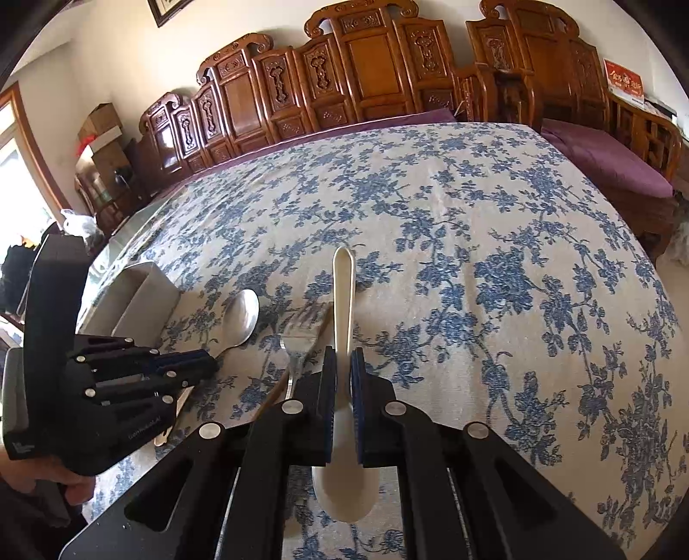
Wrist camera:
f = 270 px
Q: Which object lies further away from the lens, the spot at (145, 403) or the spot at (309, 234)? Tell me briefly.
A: The spot at (309, 234) lies farther out.
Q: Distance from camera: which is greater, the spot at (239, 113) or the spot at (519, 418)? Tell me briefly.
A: The more distant is the spot at (239, 113).
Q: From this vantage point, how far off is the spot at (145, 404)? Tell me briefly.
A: Around 109 millimeters.
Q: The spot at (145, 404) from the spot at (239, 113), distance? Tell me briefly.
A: It comes to 1484 millimeters.
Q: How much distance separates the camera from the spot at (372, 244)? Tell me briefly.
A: The camera is 244 millimeters from the spot at (372, 244).
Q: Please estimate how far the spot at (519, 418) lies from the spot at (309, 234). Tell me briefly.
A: I get 255 millimeters.
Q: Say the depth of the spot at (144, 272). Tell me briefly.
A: The spot at (144, 272) sits about 279 millimeters away.
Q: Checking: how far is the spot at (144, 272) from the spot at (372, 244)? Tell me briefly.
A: Approximately 292 millimeters.
